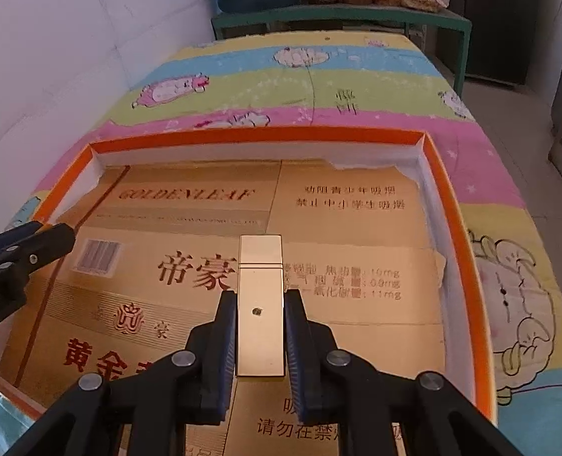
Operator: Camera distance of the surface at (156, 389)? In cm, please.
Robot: Around 6.5 centimeters.
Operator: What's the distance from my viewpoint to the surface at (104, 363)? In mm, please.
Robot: Depth: 140 millimeters.
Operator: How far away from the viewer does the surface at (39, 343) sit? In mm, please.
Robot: That's 147 millimeters.
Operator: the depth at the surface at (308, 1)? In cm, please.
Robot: The camera is 76.3 centimeters from the surface at (308, 1).
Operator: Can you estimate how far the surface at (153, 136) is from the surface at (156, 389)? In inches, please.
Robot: I'd say 8.7 inches.
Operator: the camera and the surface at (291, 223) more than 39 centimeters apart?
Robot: Nope
